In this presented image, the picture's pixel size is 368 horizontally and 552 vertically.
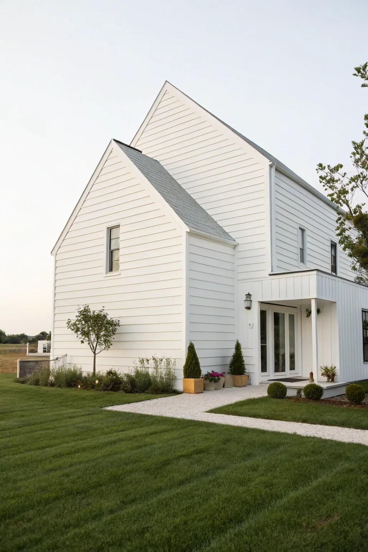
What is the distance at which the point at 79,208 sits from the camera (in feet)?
55.4

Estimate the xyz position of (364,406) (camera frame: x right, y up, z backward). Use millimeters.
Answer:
(4069, -2946, -10055)

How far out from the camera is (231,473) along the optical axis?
16.6 ft

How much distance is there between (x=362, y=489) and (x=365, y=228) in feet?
21.5

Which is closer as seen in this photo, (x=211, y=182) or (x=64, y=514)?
(x=64, y=514)

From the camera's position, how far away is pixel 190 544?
3.43 meters

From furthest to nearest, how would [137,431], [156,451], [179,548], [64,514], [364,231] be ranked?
[364,231] > [137,431] > [156,451] > [64,514] > [179,548]

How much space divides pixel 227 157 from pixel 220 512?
1350cm

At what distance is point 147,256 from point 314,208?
303 inches

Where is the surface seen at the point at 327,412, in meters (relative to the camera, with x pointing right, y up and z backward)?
(2.98, -2.82, -9.25)

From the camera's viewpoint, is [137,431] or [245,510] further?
[137,431]

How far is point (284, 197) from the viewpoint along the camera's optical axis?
15.6 metres

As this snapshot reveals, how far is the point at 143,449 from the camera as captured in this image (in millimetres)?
6215

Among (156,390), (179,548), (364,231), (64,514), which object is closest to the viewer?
(179,548)

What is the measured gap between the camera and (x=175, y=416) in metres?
9.00

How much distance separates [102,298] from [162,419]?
25.1 ft

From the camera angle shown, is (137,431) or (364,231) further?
(364,231)

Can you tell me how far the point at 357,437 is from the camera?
23.2 feet

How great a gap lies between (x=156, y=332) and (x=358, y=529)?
1019cm

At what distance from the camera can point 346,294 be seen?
14898 millimetres

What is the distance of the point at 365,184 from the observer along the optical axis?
998 centimetres

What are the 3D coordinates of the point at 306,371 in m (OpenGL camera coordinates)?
(4.36, -3.38, -15.88)

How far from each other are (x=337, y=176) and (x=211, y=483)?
25.8 ft
